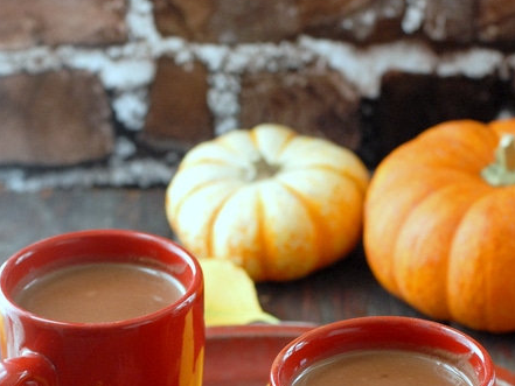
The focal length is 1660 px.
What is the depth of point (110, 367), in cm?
63.4
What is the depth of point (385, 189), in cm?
93.4
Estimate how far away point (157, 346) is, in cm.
64.1
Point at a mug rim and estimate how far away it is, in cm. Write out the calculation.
Position in the image: (347, 336)
Edges: (270, 371), (492, 364)
Span in pixels = √((492 - 270)² + (371 - 364)²) = 222 px
Physical span ≈ 8.3 cm
Distance = focal length × physical span / span in pixels = 1660 × 8.3 / 222 = 62.1 cm
